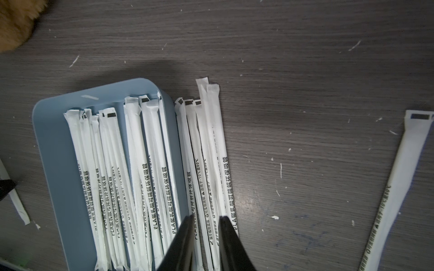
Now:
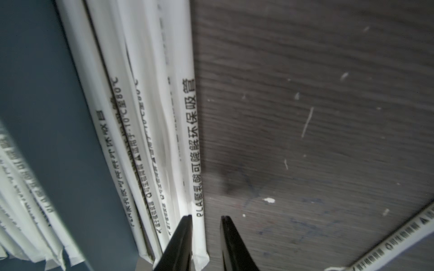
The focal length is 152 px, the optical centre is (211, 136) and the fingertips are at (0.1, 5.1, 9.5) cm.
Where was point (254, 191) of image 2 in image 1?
[265, 211]
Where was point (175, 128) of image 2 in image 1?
[220, 177]
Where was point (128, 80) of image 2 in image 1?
[201, 158]
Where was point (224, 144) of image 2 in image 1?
[244, 184]
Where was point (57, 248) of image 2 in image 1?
[150, 259]
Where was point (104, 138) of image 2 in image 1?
[188, 184]
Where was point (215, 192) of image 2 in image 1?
[243, 214]
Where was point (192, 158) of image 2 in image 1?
[229, 192]
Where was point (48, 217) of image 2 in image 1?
[151, 234]
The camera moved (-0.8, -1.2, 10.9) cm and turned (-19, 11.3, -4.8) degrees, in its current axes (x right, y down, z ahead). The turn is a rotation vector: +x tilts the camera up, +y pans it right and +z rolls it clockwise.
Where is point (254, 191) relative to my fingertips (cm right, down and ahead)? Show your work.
In image 1: (265, 211)
Lens distortion: small, but non-square pixels can throw off triangulation
Depth ~ 10.5 cm
Right of the camera ~ 3.0 cm
Down from the camera ~ 3.6 cm
Offset = (right, down, depth) - fingertips = (3.0, 3.6, 10.5) - (0.1, 5.1, 9.5) = (2.9, -1.5, 1.0) cm
If I closed now, would that point be between the fingertips? no
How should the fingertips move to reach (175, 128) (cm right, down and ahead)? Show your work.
In image 1: (220, 177)
Lens distortion: small
Corrected for the turn = (220, 177) rotated by (19, -11.3, 4.8) degrees = (189, 125)
Disparity in x = 189 - 175 = 14 px
Pixels from centre = 189 - 211 = -22 px
Depth = (focal length * move right - pixels from centre * move ahead) / disparity = (152 * (-0.8) - (-22) * 10.9) / 14 = (-121.6 - (-239.8)) / 14 = 118.2 / 14 = 8.4 cm
Right of the camera = (x - centre x) * depth / focal length = (175 - 211) * 8.4 / 152 = -2.0 cm
Down from the camera = (y - centre y) * depth / focal length = (128 - 136) * 8.4 / 152 = -0.4 cm
Offset = (right, down, depth) - fingertips = (-2.0, -0.4, 8.4) - (0.1, 5.1, 9.5) = (-2.1, -5.5, -1.1) cm
If I closed now, would that point be between the fingertips? no
